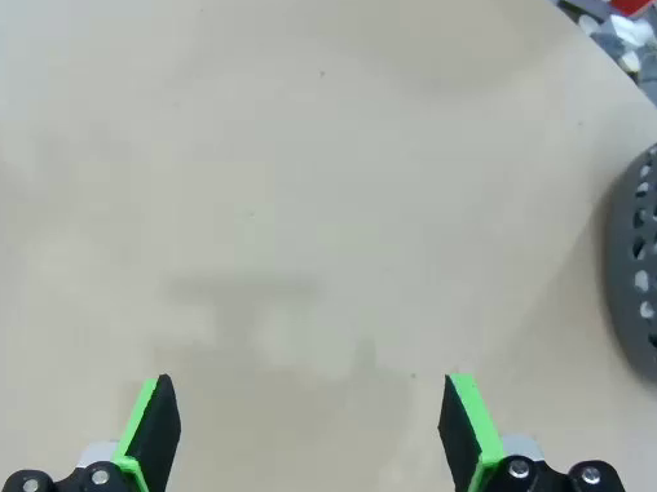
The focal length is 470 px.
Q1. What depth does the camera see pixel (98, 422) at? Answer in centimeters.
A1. The depth is 21.7 centimeters.

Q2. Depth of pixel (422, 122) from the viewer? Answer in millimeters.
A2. It's roughly 281 millimeters from the lens.

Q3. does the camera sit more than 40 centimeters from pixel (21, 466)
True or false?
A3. False.

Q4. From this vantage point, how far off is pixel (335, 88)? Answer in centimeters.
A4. The camera is 27.2 centimeters from pixel (335, 88).

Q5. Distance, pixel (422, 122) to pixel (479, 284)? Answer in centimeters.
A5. About 10.5 centimeters.

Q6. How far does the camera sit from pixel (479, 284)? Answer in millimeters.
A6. 273 millimeters from the camera.

